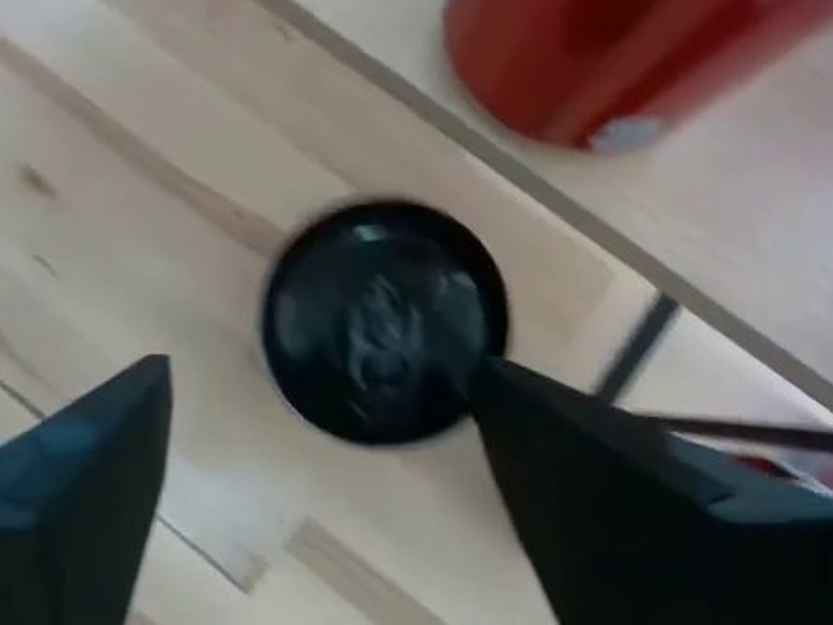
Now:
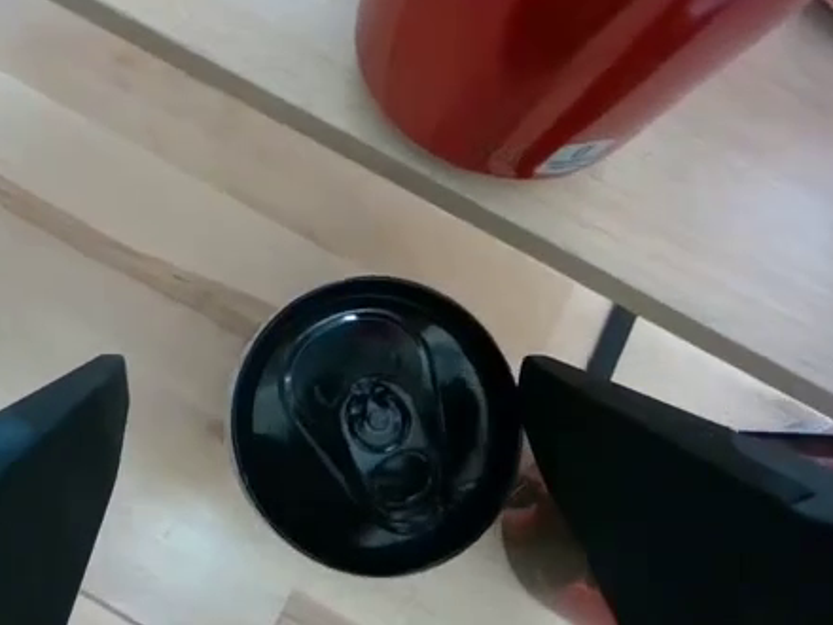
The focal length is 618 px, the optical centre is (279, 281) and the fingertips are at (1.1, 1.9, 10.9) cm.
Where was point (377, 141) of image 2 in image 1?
[447, 100]
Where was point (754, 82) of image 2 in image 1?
[821, 89]
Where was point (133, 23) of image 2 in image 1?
out of view
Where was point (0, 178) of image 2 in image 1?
[88, 103]
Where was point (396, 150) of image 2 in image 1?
[463, 111]
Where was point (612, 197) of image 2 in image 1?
[659, 179]
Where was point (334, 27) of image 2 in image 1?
out of view
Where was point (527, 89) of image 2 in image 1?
[585, 65]
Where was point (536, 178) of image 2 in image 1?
[589, 151]
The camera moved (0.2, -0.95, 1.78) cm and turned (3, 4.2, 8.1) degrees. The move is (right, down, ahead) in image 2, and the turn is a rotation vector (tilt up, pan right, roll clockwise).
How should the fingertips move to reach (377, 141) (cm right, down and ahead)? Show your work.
In image 1: (447, 100)
Lens distortion: small
Corrected for the turn = (447, 100) rotated by (-3, -4.2, -8.1) degrees = (373, 119)
Parallax in y = 119 - 141 = -22 px
Pixels from centre = 119 - 281 = -162 px
Depth = (focal length * move down - pixels from centre * move ahead) / parallax = (618 * (-0.95) - (-162) * 1.78) / (-22) = (-587.1 - (-288.36)) / (-22) = -298.74 / (-22) = 13.6 cm
Right of the camera = (x - centre x) * depth / focal length = (377 - 279) * 13.6 / 618 = 2.2 cm
Down from the camera = (y - centre y) * depth / focal length = (141 - 281) * 13.6 / 618 = -3.1 cm
Offset = (right, down, depth) - fingertips = (2.2, -3.1, 13.6) - (1.1, 1.9, 10.9) = (1.1, -5.0, 2.7) cm
Would closing now pinch that exact spot? no
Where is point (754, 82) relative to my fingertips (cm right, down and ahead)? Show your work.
In image 1: (821, 89)
Lens distortion: small
Corrected for the turn = (821, 89) rotated by (-3, -4.2, -8.1) degrees = (710, 68)
Parallax in x = 710 - 754 = -44 px
Pixels from centre = 710 - 279 = 431 px
Depth = (focal length * move right - pixels from centre * move ahead) / parallax = (618 * 0.2 - 431 * 1.78) / (-44) = (123.6 - 767.18) / (-44) = -643.58 / (-44) = 14.6 cm
Right of the camera ~ 11.4 cm
Down from the camera ~ -4.8 cm
Offset = (right, down, depth) - fingertips = (11.4, -4.8, 14.6) - (1.1, 1.9, 10.9) = (10.3, -6.7, 3.7) cm
Would closing now pinch that exact spot? no
